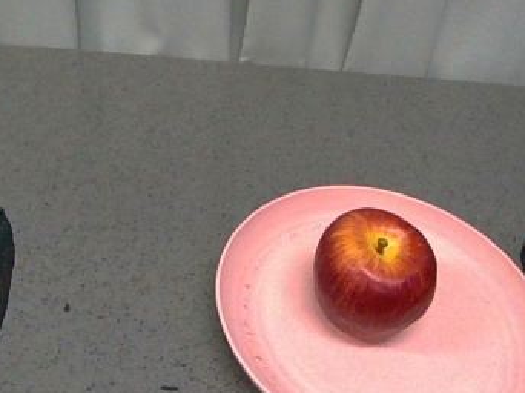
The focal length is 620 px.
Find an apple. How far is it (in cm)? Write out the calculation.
Position in the image: (376, 267)
Edge pixels: (320, 240), (426, 310)
Apparent size = sqrt((426 - 320)**2 + (310 - 240)**2) = 127 px
Real size ~ 7.7 cm
Distance from the camera = focal length * real size / apparent size = 620 * 7.7 / 127 = 37.6 cm
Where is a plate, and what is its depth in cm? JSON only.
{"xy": [455, 390], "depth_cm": 38.6}
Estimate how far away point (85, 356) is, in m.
0.40
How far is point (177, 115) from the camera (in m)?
0.65
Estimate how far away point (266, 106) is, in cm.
66.7
